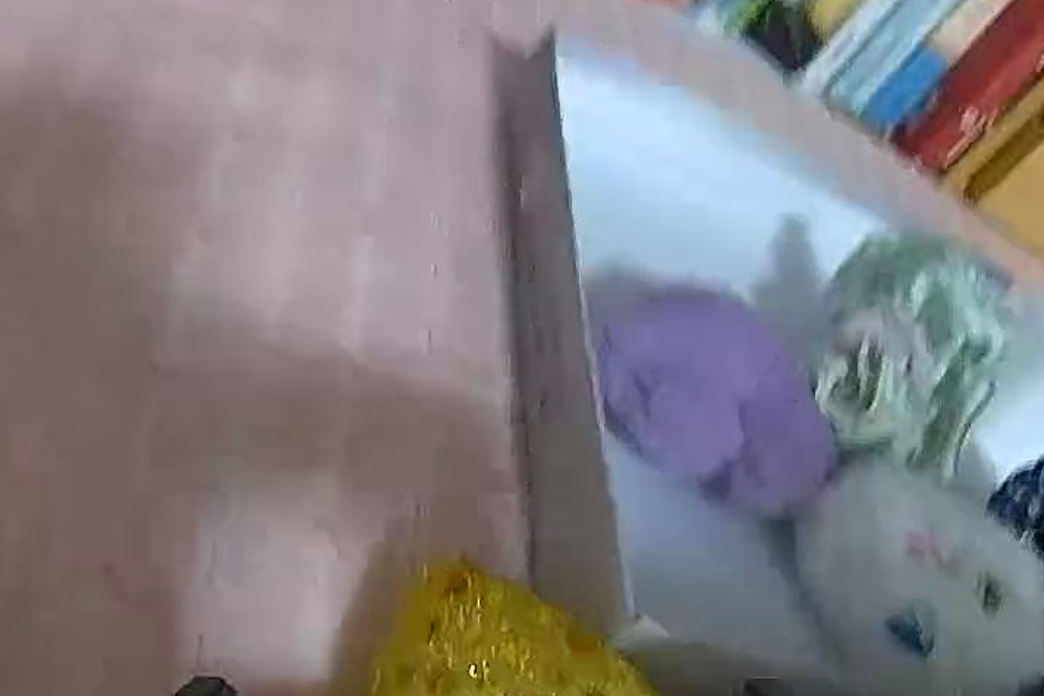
Which side of the white plush @ (937, 604), left or right in the camera view, faces away from the purple scrunchie @ (701, 386)? right
Is the white plush @ (937, 604)'s pixel column index in the image higher than the purple scrunchie @ (701, 386)'s? yes
